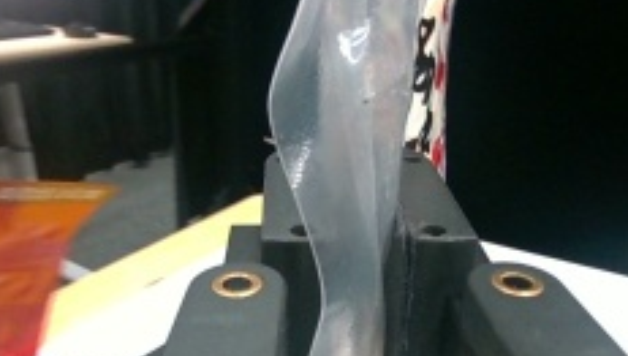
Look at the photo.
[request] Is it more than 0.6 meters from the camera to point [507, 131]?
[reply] Yes.
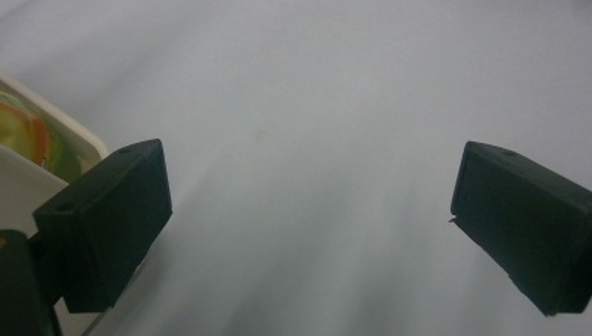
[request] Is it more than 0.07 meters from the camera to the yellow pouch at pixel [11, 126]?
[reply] Yes.
